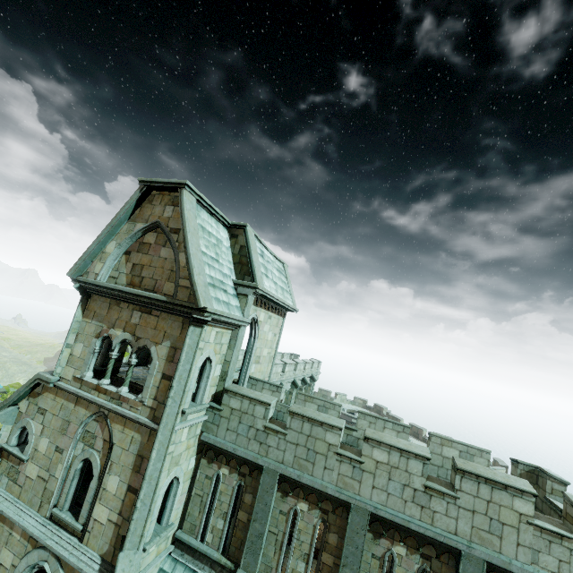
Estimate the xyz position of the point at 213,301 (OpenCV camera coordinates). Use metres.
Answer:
(-2.67, 0.54, 10.48)

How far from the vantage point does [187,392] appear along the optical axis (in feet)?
33.8

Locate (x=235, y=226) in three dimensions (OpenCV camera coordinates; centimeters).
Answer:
(-245, -292, 1386)

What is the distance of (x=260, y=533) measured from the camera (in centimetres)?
1001

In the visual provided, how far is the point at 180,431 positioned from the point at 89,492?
11.6 feet

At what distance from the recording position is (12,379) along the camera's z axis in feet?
211

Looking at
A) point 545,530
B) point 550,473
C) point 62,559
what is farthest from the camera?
point 550,473

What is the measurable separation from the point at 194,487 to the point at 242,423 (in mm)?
3223

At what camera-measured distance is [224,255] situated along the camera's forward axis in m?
13.0

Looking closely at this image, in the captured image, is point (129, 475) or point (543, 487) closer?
point (129, 475)

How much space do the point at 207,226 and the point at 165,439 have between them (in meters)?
8.02

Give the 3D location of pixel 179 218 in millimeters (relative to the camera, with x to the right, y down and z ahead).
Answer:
(-4137, -2614, 11078)

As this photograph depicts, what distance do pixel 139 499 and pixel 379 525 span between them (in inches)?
304

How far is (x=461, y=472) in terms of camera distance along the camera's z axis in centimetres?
879

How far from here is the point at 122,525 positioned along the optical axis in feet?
30.2

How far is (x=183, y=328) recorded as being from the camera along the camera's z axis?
33.7 ft

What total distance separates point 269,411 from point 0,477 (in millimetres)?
10769

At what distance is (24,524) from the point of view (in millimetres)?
9945

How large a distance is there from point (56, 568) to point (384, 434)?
454 inches

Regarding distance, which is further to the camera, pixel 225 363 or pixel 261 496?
pixel 225 363

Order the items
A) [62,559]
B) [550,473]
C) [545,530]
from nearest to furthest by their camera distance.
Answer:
[545,530] → [62,559] → [550,473]

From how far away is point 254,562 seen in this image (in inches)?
388
